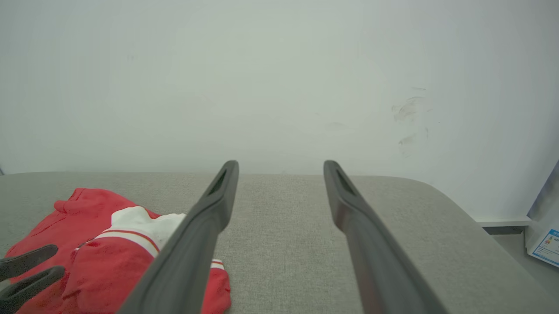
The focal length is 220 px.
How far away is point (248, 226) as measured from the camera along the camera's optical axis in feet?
1.04

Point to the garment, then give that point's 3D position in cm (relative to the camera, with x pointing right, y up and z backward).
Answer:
[95, 244], at (-16.6, -8.3, -18.8)

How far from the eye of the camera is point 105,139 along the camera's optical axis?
2.114 ft

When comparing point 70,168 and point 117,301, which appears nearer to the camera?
point 117,301

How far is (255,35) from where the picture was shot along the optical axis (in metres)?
0.52

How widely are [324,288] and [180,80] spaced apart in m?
0.57

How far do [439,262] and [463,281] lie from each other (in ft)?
0.10

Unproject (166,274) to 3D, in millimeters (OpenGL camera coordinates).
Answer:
(-31, -33, -58)

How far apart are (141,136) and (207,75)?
28.2 centimetres

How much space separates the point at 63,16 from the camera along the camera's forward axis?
51.1 cm

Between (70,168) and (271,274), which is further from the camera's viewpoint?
(70,168)

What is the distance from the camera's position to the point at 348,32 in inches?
19.95

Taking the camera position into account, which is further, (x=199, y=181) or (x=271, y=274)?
(x=199, y=181)

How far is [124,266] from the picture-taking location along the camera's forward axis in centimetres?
17.8

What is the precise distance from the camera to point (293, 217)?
0.34 m

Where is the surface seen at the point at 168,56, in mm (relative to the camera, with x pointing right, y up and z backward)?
(-281, 253, -542)

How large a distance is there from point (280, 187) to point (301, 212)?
85 millimetres

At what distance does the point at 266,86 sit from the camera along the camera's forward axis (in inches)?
22.16
